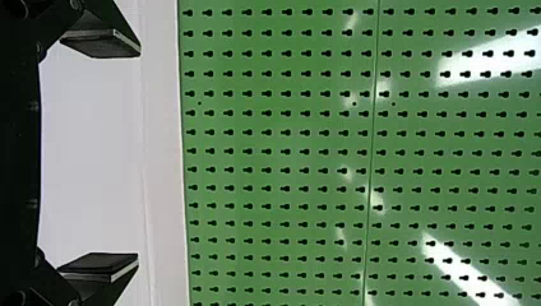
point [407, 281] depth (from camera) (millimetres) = 774
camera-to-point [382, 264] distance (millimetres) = 771
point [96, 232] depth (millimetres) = 403
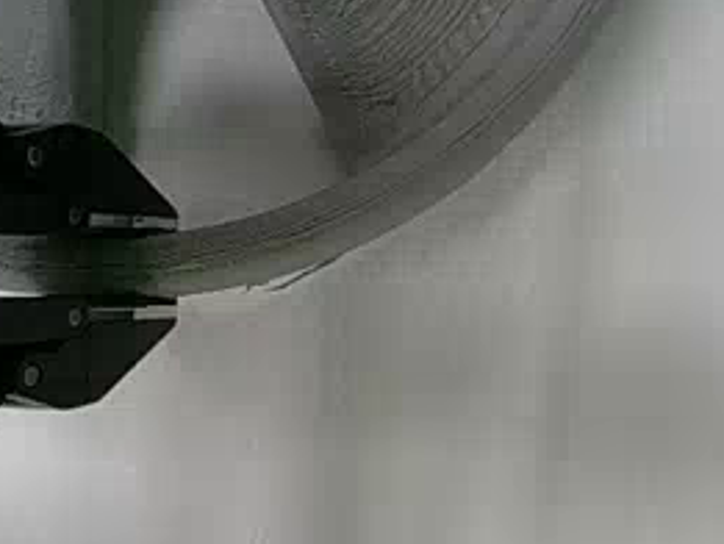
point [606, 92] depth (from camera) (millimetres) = 183
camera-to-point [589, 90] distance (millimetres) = 183
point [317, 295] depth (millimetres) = 191
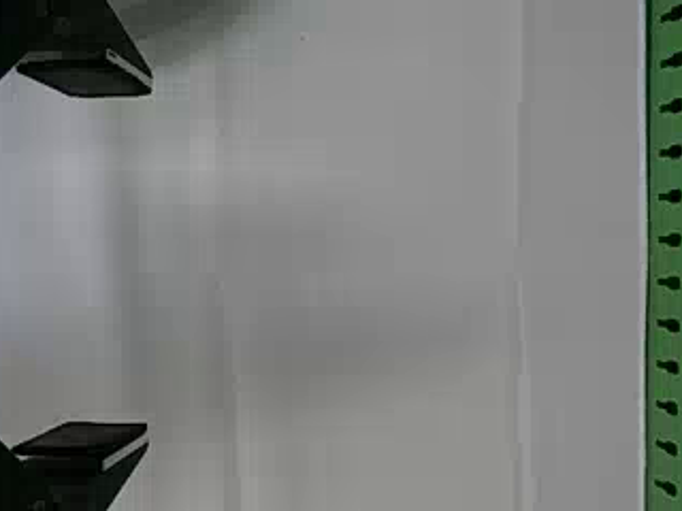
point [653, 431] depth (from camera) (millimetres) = 544
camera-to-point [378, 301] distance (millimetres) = 382
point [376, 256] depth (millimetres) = 379
